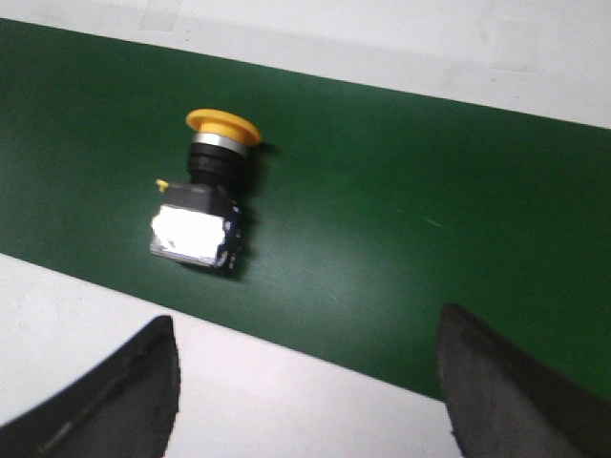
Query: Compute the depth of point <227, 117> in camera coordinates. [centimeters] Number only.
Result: 24.0
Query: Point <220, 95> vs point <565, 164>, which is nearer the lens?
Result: point <565, 164>
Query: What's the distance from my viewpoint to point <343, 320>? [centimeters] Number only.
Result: 23.4
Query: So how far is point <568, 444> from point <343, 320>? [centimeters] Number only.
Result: 17.3
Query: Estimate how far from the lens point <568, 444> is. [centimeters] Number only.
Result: 6.2
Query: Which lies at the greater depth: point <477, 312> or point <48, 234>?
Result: point <48, 234>
